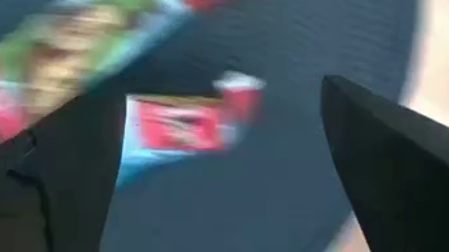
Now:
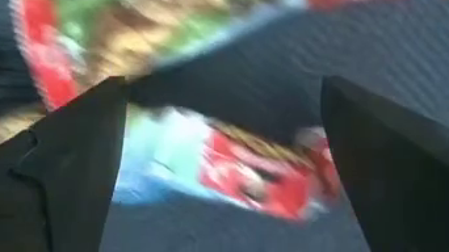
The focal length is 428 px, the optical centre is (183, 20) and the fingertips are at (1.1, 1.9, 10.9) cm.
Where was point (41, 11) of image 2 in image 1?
out of view
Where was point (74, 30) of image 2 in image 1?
[8, 74]
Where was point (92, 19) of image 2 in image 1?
[21, 60]
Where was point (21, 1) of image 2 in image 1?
out of view
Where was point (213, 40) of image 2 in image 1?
[125, 53]
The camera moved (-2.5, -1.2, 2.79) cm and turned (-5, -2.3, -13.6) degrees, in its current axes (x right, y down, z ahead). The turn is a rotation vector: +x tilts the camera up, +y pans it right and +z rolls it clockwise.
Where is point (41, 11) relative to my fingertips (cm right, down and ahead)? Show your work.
In image 1: out of view, so can't triangulate
Depth by eye ~ 13.0 cm
Right of the camera = (x - centre x) * depth / focal length = (41 - 183) * 13.0 / 428 = -4.3 cm
Down from the camera = (y - centre y) * depth / focal length = (11 - 20) * 13.0 / 428 = -0.3 cm
From the fingertips = (right, down, depth) - fingertips = (-4.3, -0.3, 13.0) - (1.1, 1.9, 10.9) = (-5.4, -2.2, 2.1) cm
If I closed now, would that point be between the fingertips? no
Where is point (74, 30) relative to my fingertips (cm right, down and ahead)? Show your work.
In image 1: (8, 74)
Lens distortion: small
Without the rotation = (8, 74) rotated by (5, 2.3, 13.6) degrees = (25, -4)
Shift in x = 25 - 74 = -49 px
Pixels from centre = 25 - 183 = -158 px
Depth = (focal length * move right - pixels from centre * move ahead) / shift = (428 * (-2.5) - (-158) * 2.79) / (-49) = (-1070 - (-440.82)) / (-49) = -629.18 / (-49) = 12.8 cm
Right of the camera = (x - centre x) * depth / focal length = (74 - 183) * 12.8 / 428 = -3.3 cm
Down from the camera = (y - centre y) * depth / focal length = (30 - 20) * 12.8 / 428 = 0.3 cm
From the fingertips = (right, down, depth) - fingertips = (-3.3, 0.3, 12.8) - (1.1, 1.9, 10.9) = (-4.4, -1.6, 1.9) cm
If I closed now, would that point be between the fingertips? no
